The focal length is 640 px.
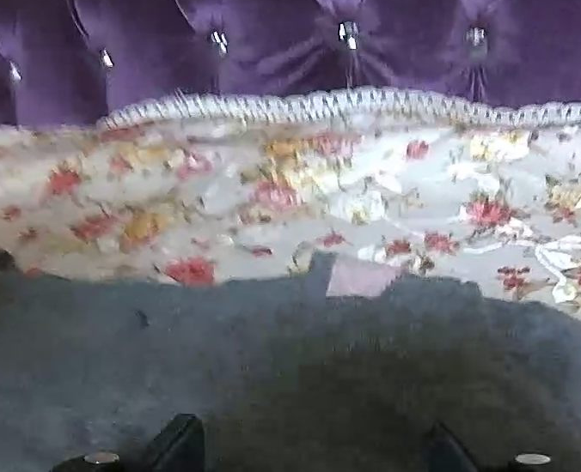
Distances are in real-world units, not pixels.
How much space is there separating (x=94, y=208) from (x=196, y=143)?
0.245 feet

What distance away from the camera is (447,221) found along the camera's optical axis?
283 millimetres

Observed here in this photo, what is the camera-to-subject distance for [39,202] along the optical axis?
350mm

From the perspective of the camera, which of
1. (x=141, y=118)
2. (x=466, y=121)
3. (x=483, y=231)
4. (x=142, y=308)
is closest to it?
(x=142, y=308)

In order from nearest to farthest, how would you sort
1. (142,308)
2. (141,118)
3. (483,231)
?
1. (142,308)
2. (483,231)
3. (141,118)

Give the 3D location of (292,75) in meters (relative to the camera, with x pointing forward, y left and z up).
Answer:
(0.423, -0.001, 0.108)

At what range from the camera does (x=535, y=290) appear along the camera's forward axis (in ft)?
0.769

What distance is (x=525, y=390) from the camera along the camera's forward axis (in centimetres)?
17.1

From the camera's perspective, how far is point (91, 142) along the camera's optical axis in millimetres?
399

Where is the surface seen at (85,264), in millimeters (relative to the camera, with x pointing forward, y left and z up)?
(285, 94, -12)

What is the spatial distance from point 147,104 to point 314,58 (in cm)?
12.7

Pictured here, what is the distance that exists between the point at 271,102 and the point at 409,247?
18.9cm

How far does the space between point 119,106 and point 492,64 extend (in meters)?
0.273

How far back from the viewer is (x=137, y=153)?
365mm

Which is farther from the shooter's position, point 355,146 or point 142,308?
point 355,146

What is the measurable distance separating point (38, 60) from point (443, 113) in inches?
12.60

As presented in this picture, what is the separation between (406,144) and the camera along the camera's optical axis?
331mm

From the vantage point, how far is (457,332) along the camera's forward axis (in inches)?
7.92

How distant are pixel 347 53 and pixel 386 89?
3.5 centimetres

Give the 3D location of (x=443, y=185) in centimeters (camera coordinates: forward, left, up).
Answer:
(30.8, -7.4, 2.5)

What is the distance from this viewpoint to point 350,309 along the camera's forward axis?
0.721 ft

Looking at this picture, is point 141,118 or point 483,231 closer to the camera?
point 483,231

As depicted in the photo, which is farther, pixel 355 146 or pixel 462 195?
pixel 355 146
